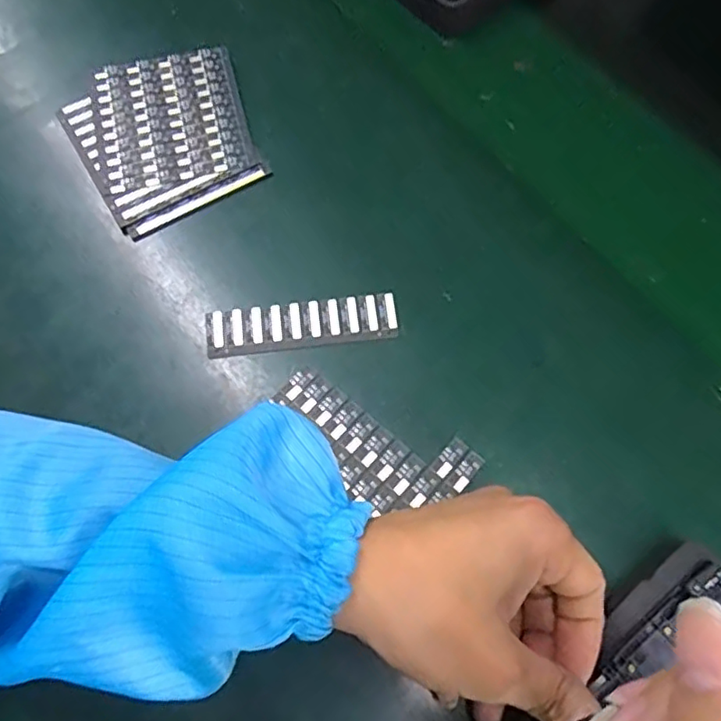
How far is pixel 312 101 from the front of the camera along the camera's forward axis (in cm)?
38.0

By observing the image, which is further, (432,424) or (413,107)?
(413,107)

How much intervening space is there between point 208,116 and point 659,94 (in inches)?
35.77

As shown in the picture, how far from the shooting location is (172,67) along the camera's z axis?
0.394 m

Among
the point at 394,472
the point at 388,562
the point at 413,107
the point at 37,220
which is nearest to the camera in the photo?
the point at 388,562

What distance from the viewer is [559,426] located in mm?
306

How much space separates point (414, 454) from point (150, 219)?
201 millimetres

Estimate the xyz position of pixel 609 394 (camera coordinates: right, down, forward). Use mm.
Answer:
(128, 17, 313)

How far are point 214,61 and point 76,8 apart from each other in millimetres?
114

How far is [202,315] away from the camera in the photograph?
0.328m

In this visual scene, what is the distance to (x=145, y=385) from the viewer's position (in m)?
0.315

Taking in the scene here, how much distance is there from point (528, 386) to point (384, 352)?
0.251ft

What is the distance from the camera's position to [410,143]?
0.376 m

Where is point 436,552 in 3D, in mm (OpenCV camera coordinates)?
(27, 67, 214)

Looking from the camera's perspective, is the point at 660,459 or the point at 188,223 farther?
the point at 188,223

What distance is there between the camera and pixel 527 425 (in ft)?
1.000

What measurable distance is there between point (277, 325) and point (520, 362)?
129mm

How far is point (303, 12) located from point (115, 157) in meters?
0.169

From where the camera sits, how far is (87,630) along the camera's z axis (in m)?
0.200

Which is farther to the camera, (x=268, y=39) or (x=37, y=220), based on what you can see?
(x=268, y=39)

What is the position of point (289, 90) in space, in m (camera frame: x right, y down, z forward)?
(-0.045, -0.170, 0.383)

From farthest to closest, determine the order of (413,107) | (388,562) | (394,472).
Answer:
1. (413,107)
2. (394,472)
3. (388,562)

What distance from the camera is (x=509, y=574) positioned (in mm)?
215
